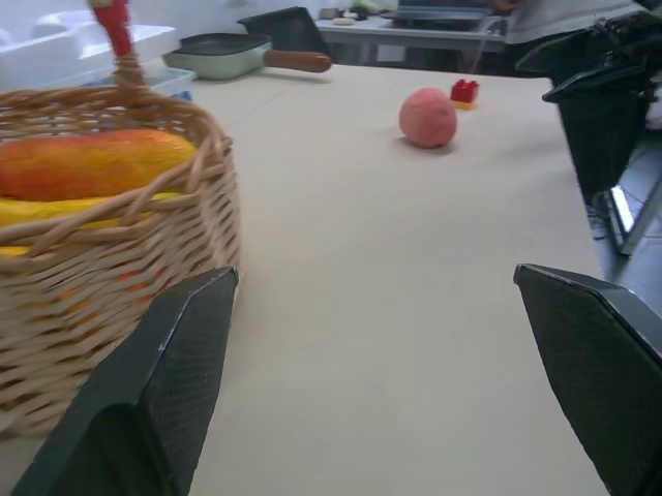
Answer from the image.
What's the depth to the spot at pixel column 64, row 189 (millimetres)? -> Close to 203 mm.
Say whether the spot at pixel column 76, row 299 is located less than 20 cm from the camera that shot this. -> yes
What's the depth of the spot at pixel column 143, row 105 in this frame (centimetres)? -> It's roughly 25.0 cm from the lens.
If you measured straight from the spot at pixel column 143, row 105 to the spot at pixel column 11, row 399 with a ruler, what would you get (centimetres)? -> About 17.5 cm.
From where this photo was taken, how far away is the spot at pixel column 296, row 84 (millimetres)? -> 692 mm, roughly.
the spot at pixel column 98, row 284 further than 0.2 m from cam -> no
